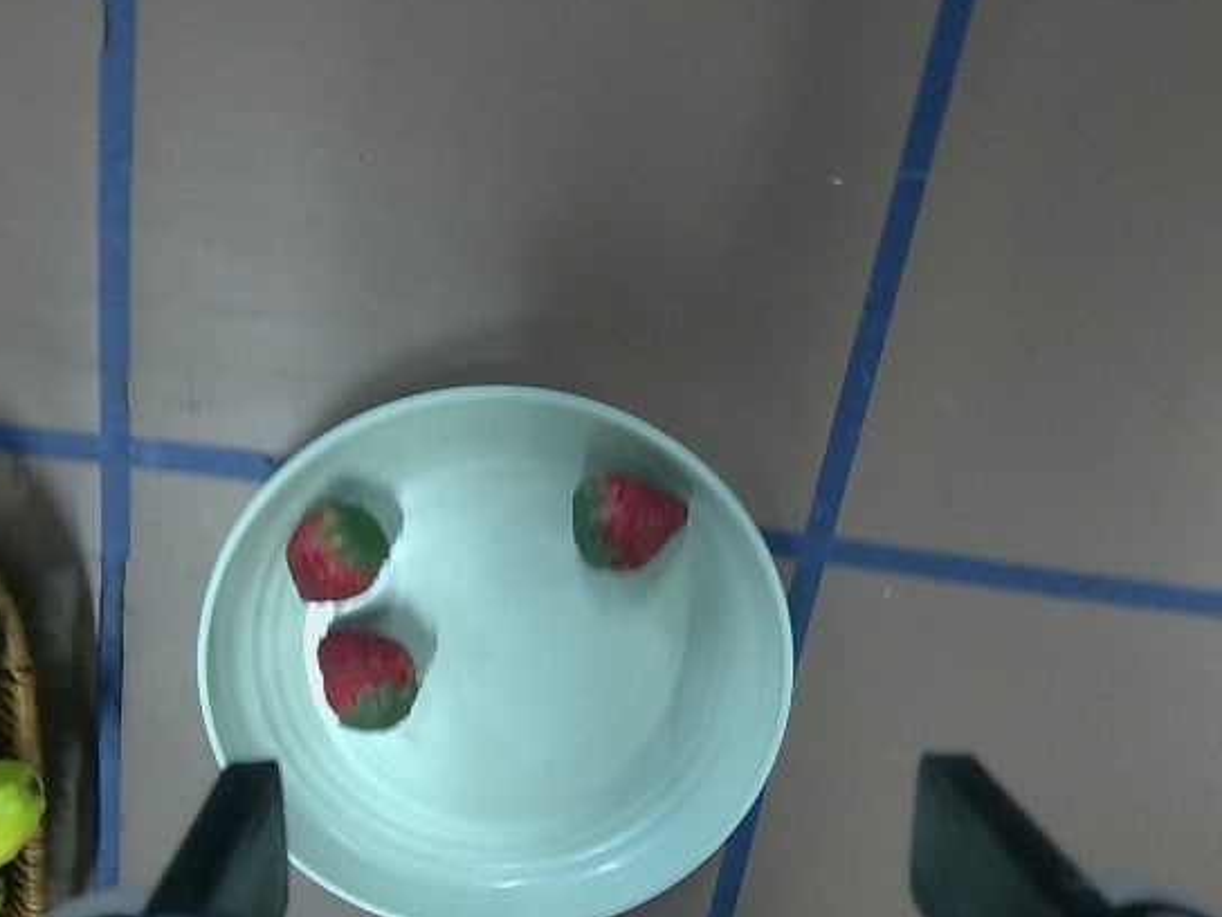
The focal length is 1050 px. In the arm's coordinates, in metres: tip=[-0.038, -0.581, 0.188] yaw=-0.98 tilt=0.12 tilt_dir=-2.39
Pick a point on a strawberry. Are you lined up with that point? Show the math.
Strawberry: at (625, 520)
Where the gripper would land: (557, 455)
Offset right in the picture ≈ 0.020 m
Offset up in the picture ≈ -0.017 m
Picture right, in the arm's axes = (cos(yaw), sin(yaw)) = (cos(-0.98), sin(-0.98)) = (0.557, -0.830)
Picture up, in the arm's axes = (-sin(yaw), cos(yaw)) = (0.830, 0.557)
Move = offset right * picture right + offset up * picture up = 0.020 * (0.557, -0.830) + (-0.017) * (0.830, 0.557) = (-0.003, -0.026) m
New position = tip + move = (-0.038, -0.581) + (-0.003, -0.026) = (-0.041, -0.607) m
Distance to move = sqrt((-0.003)^2 + (-0.026)^2) = 0.026 m
Lined up (within 0.02 m)? 0.026 >= 0.02, so no
